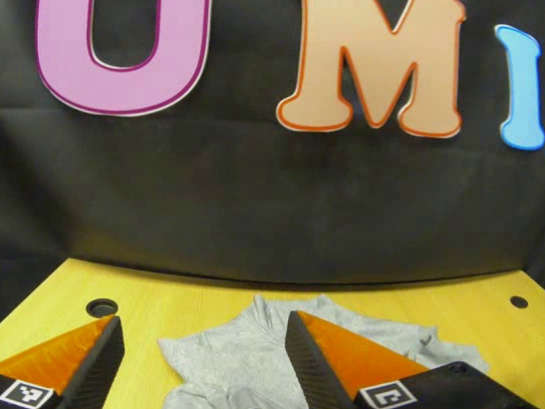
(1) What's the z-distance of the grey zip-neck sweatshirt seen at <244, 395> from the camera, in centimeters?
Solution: 31.4
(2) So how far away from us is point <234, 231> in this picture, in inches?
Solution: 18.8
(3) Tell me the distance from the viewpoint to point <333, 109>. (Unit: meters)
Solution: 0.402
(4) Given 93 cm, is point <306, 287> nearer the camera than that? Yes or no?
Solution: yes
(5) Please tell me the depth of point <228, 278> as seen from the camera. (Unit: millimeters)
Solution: 525
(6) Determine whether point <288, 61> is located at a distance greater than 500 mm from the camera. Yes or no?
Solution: no
